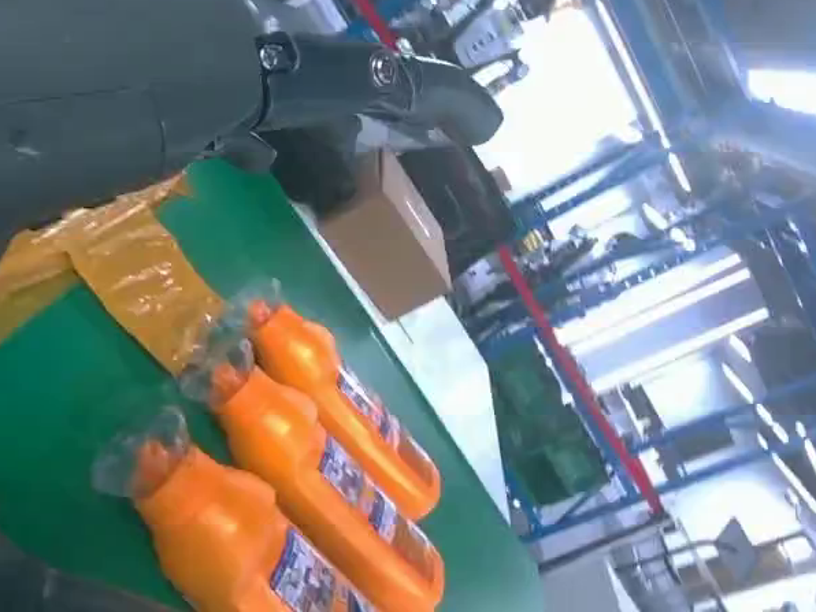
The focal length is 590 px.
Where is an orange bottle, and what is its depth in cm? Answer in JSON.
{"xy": [295, 344], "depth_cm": 51.8}
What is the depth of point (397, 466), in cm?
54.2
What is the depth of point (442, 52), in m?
2.943
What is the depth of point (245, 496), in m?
0.351
